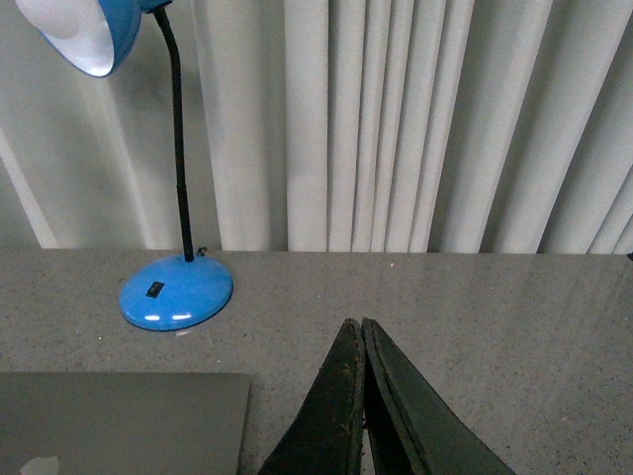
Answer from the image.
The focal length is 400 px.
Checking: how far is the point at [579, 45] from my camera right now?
Maybe 44.2 centimetres.
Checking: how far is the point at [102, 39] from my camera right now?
Maybe 32.2 centimetres.
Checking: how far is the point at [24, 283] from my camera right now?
Maybe 52.8 centimetres.
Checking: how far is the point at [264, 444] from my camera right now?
Maybe 34.2 centimetres.
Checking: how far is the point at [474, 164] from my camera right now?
Maybe 53.7 centimetres.
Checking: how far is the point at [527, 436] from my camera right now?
Maybe 35.0 centimetres.
